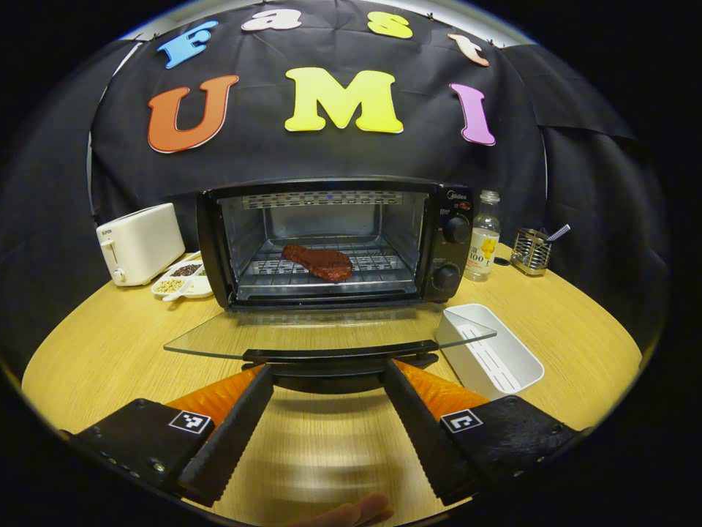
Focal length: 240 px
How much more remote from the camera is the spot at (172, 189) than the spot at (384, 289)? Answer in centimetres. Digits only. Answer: 18.2
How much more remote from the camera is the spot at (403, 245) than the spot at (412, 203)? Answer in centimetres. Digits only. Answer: 5.2
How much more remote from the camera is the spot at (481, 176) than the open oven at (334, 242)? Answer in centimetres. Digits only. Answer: 17.8
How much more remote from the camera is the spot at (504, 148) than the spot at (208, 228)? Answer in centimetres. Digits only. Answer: 36.4
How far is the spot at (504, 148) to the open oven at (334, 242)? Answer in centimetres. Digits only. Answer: 72.7
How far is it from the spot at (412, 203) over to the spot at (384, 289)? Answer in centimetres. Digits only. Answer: 13.3
